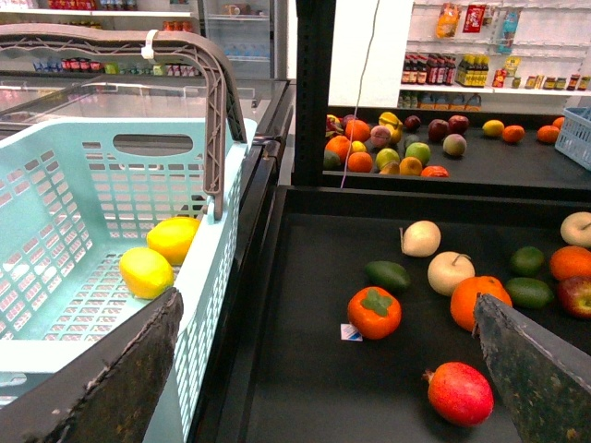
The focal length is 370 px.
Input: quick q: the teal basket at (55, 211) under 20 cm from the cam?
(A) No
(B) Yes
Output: A
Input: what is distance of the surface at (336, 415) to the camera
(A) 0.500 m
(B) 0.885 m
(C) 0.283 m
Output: A
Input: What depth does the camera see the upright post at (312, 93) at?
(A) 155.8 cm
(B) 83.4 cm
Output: B
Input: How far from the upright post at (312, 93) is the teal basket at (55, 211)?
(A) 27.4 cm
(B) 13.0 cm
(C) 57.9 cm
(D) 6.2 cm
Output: C
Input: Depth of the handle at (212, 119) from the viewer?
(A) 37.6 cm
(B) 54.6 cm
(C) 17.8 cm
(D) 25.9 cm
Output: D
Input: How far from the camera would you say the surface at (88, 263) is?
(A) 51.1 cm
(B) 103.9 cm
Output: A
